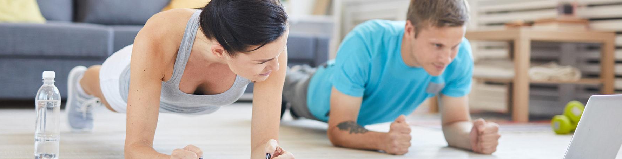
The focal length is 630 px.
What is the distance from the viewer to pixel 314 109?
2297mm

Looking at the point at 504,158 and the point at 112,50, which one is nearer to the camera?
the point at 504,158

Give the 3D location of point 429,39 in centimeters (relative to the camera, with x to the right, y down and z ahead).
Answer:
(32, -11, 172)

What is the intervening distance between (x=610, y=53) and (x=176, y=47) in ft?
8.38

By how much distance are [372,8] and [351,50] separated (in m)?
3.26

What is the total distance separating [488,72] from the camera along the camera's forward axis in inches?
130

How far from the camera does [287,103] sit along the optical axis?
2.87 metres

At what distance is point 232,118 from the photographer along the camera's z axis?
116 inches

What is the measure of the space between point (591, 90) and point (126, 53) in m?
2.63

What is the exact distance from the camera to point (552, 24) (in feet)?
10.4

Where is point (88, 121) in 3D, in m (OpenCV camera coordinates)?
(-0.79, 0.15, 2.25)

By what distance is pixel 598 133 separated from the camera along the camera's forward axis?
4.51 ft

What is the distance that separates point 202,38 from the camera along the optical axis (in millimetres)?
1381

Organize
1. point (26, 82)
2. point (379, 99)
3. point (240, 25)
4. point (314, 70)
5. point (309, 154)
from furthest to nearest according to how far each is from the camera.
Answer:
point (26, 82), point (314, 70), point (379, 99), point (309, 154), point (240, 25)

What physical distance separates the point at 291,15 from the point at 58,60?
213 cm

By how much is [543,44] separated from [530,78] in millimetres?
606

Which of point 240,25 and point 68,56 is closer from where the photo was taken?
point 240,25

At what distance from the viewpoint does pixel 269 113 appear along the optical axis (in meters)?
1.42

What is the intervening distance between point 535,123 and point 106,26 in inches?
91.6

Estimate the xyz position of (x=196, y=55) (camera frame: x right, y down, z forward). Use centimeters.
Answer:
(-26, -6, 147)

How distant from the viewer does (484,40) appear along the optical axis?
3.65m

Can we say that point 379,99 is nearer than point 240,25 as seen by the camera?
No

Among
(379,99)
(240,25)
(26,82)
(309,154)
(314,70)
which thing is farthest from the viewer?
(26,82)
